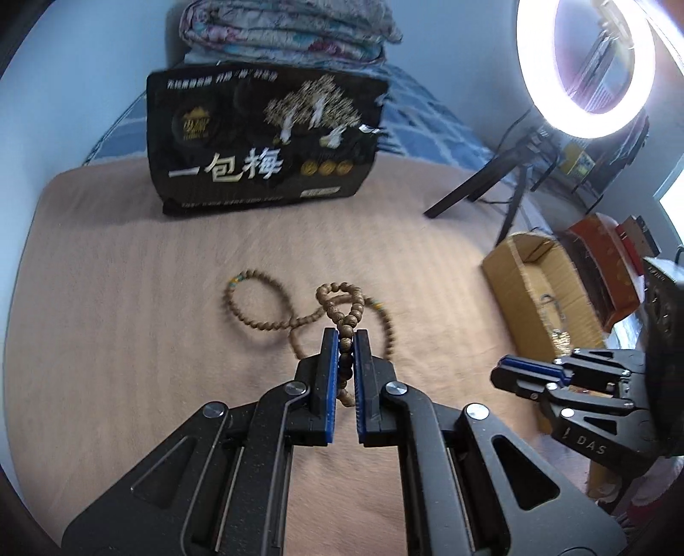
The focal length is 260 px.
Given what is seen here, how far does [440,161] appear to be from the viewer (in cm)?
48.9

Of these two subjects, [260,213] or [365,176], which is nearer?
[260,213]

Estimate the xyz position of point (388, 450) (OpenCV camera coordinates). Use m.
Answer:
(0.037, 0.146, 0.175)

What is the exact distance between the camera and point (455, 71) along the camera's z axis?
117.1 centimetres

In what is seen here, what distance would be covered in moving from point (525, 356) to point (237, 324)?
1.022 ft

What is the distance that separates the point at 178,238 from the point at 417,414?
254 millimetres

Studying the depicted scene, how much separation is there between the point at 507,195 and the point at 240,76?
1.773 ft

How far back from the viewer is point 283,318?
21.5 cm

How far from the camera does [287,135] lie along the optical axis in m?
0.223

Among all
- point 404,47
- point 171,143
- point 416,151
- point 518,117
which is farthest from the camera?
point 518,117

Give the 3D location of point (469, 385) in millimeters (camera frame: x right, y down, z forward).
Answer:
(126, 115, 224)

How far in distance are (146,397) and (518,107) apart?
2.366m

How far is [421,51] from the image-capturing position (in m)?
1.050

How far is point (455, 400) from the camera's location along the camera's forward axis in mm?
212

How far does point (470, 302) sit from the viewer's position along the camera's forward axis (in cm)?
28.4

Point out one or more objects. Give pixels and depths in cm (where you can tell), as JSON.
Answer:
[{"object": "box", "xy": [526, 278], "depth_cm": 24.1}, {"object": "ring light", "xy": [586, 64]}, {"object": "tan blanket", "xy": [128, 342], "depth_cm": 15.9}, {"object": "long wooden bead necklace", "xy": [274, 317]}]

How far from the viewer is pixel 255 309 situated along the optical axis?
21.2 centimetres

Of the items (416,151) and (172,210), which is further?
(416,151)
